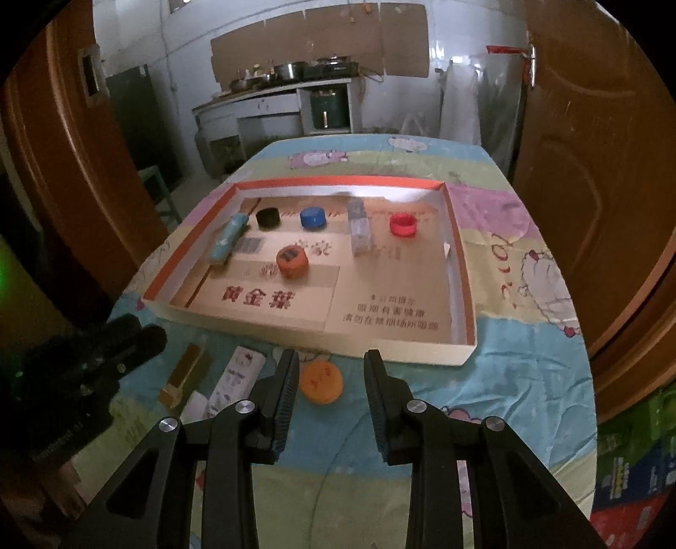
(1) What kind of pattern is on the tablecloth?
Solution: Coloured bands with cartoon figures
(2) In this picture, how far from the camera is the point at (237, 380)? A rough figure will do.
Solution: 18 centimeters
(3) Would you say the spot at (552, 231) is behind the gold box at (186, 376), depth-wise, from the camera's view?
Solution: Yes
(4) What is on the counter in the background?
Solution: Pots and other cookware
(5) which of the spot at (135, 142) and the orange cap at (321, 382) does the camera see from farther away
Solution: The spot at (135, 142)
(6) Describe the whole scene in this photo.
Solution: A black gripper reaches over a table covered with a colourful cloth, where a few small objects and a shallow open box lie. Wooden doors stand on both sides. Behind the table is a kitchen area with pots on a worn counter against a white wall.
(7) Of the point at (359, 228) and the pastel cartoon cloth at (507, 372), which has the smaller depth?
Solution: The pastel cartoon cloth
